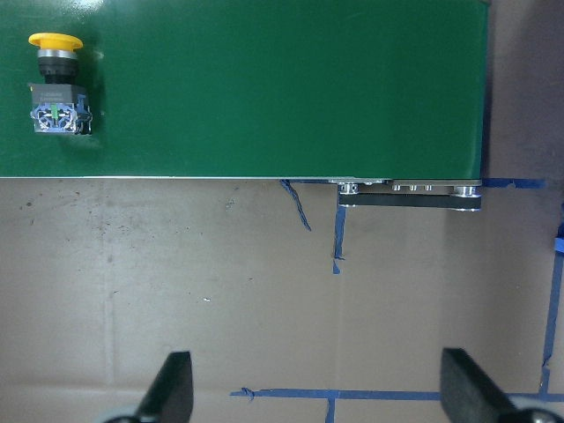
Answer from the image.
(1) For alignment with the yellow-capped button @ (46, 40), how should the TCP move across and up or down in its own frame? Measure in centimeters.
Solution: 20.4 left, 17.6 up
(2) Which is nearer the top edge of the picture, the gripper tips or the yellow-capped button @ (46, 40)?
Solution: the yellow-capped button @ (46, 40)
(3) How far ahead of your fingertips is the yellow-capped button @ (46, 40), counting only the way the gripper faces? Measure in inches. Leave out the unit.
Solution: 7.4
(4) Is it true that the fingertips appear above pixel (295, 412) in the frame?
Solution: yes
